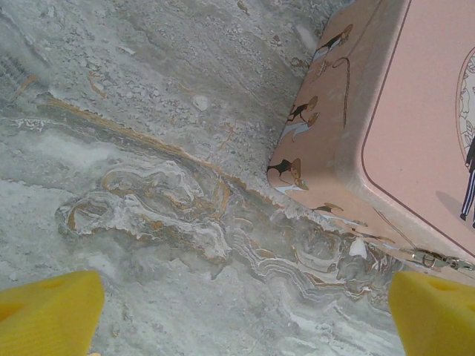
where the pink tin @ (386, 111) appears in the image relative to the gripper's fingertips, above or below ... above
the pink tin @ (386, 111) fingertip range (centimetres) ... 11.6
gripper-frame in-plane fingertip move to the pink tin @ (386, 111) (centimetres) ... 7.4 to the right / 3.7 up
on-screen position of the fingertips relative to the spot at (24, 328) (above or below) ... above
